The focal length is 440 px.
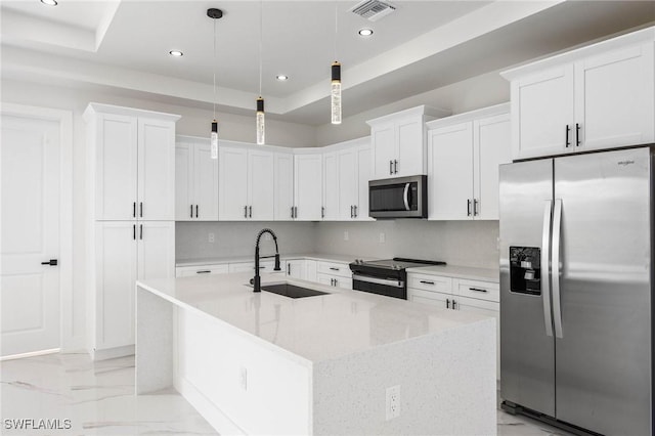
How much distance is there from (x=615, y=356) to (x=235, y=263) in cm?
377

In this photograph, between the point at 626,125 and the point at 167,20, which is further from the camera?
the point at 167,20

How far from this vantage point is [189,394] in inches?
127

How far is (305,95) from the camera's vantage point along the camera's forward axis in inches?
206

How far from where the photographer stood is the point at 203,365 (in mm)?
3082

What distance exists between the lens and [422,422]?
5.94 feet

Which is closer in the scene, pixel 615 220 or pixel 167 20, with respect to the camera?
pixel 615 220

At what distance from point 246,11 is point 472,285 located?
2759 millimetres

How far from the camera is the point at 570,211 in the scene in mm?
2652

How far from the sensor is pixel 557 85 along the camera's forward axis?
284 cm

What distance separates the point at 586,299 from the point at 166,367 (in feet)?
9.94

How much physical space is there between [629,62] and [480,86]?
5.53 ft

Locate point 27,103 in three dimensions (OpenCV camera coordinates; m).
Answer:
(-2.96, -1.12, 4.30)

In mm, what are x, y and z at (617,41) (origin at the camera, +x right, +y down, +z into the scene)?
(1680, -1022, 2531)

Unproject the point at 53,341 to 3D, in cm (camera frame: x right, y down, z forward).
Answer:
(-281, 127, 449)

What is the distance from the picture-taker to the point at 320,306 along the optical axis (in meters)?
2.34

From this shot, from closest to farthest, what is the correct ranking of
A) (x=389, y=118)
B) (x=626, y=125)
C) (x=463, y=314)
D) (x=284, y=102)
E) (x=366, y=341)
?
(x=366, y=341) < (x=463, y=314) < (x=626, y=125) < (x=389, y=118) < (x=284, y=102)

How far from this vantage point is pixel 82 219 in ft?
15.0

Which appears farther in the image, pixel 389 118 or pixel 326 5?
pixel 389 118

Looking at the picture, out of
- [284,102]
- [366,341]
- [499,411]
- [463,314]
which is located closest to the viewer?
[366,341]

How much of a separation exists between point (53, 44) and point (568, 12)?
13.3 feet

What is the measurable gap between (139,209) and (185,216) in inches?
24.4

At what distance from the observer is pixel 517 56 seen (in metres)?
3.66
